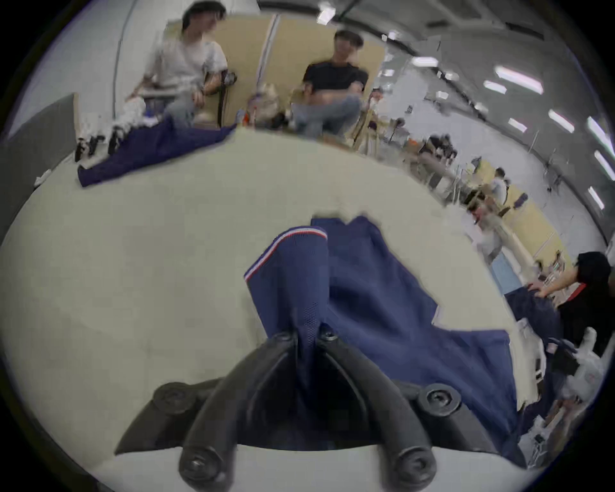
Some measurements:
<question>Compute the depth of point [189, 214] in camera coordinates.
A) 44.8 cm B) 24.7 cm</question>
<answer>B)</answer>
<question>Give me the range from the camera to point [341, 349].
A) 0.9 cm B) 8.1 cm C) 4.0 cm D) 1.9 cm</question>
<answer>B)</answer>
<question>Point [323, 139] is how far from the camera?
A) 151.9 cm B) 223.4 cm C) 103.3 cm D) 328.6 cm</question>
<answer>C)</answer>
